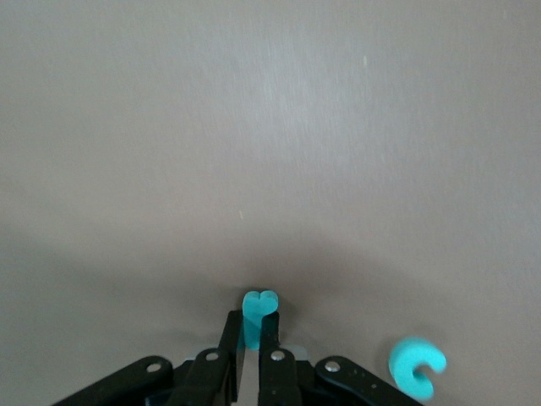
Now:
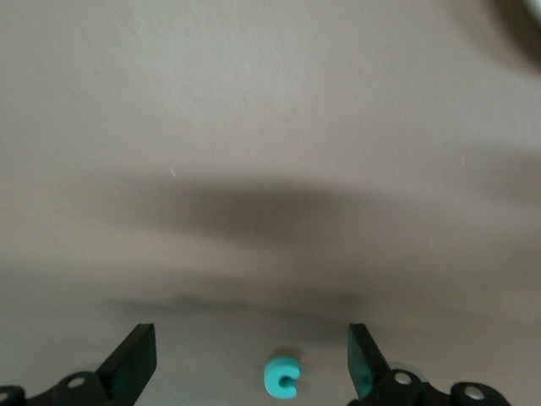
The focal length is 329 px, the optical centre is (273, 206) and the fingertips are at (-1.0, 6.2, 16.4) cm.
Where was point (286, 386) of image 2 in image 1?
[421, 379]
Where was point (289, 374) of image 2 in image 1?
[427, 359]
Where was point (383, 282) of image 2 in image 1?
out of view
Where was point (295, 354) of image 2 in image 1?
[426, 333]
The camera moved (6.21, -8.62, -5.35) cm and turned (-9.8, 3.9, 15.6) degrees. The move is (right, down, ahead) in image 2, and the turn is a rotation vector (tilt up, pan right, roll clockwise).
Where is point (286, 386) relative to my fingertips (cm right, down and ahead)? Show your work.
In image 1: (421, 379)
Lens distortion: small
Corrected for the turn = (421, 379) rotated by (9.8, -3.9, -15.6) degrees = (417, 271)
Shift in x = 417 − 286 = 131 px
Pixels from centre = 417 − 273 = 144 px
Depth = (focal length × move right − pixels from centre × move ahead) ÷ shift = (329 × 6.21 − 144 × (-5.35)) ÷ 131 = (2043.09 − (-770.4)) ÷ 131 = 2813.49 ÷ 131 = 21.5 cm
Right of the camera = (x − centre x) × depth ÷ focal length = (286 − 273) × 21.5 ÷ 329 = 0.8 cm
Down from the camera = (y − centre y) × depth ÷ focal length = (386 − 206) × 21.5 ÷ 329 = 11.8 cm
From the fingertips = (right, down, depth) − fingertips = (0.8, 11.8, 21.5) − (-1.0, 6.2, 16.4) = (1.8, 5.6, 5.1) cm
Between the fingers? no
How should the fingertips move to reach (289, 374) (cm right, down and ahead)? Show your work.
In image 1: (427, 359)
Lens distortion: small
Corrected for the turn = (427, 359) rotated by (9.8, -3.9, -15.6) degrees = (419, 253)
Shift in x = 419 − 289 = 130 px
Pixels from centre = 419 − 273 = 146 px
Depth = (focal length × move right − pixels from centre × move ahead) ÷ shift = (329 × 6.21 − 146 × (-5.35)) ÷ 130 = (2043.09 − (-781.1)) ÷ 130 = 2824.19 ÷ 130 = 21.7 cm
Right of the camera = (x − centre x) × depth ÷ focal length = (289 − 273) × 21.7 ÷ 329 = 1.1 cm
Down from the camera = (y − centre y) × depth ÷ focal length = (374 − 206) × 21.7 ÷ 329 = 11.1 cm
From the fingertips = (right, down, depth) − fingertips = (1.1, 11.1, 21.7) − (-1.0, 6.2, 16.4) = (2.1, 4.9, 5.3) cm
Between the fingers? no
